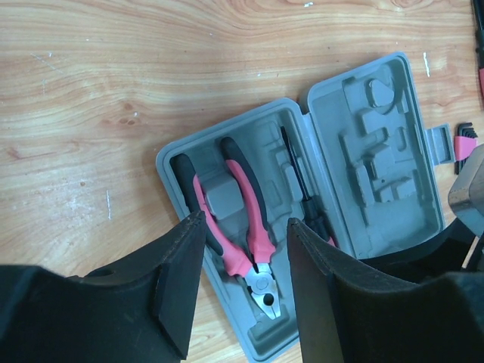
Give me the fingertip distance to the grey tool case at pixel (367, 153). approximately 18.9 centimeters
If I wanted my jaws lined up with the screwdriver at pixel (313, 218), how far would I slide sideways? 5.8 centimeters right
Determine the axial distance between the fingertips and the screwdriver at pixel (313, 218). approximately 6.2 centimeters
